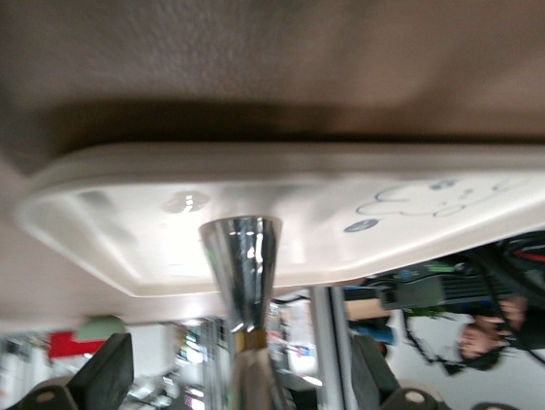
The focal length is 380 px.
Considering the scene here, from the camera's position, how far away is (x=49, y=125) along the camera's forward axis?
84mm

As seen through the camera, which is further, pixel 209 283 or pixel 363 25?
pixel 209 283

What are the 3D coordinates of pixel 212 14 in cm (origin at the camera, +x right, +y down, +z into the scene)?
(-0.9, -3.0, 5.9)

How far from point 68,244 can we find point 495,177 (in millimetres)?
146

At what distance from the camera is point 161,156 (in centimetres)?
8.4

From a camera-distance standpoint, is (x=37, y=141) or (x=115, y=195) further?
(x=115, y=195)

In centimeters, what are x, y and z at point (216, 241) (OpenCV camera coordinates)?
(-2.4, 1.6, 16.3)

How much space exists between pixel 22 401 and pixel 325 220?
5.35 inches

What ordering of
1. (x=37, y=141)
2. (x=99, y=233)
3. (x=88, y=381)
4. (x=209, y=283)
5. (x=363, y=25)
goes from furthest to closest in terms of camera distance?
(x=209, y=283) > (x=99, y=233) > (x=88, y=381) > (x=37, y=141) > (x=363, y=25)

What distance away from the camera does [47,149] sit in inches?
3.69

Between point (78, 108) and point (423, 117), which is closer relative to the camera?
point (78, 108)

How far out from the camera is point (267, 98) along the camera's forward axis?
8.3cm

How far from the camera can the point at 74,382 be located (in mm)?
114

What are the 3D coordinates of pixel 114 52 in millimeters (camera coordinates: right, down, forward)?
(-27, -26, 65)

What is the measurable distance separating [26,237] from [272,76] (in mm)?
152

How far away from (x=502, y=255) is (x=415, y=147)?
0.218m

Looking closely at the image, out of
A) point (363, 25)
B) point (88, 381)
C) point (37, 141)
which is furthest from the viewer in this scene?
point (88, 381)

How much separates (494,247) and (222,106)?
0.265m

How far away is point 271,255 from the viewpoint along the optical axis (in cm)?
16.7

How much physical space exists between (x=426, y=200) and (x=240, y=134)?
0.356ft

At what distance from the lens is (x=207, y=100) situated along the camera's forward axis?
0.082 meters

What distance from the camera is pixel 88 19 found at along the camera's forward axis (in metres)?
0.057

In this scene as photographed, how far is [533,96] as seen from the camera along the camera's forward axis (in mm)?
95
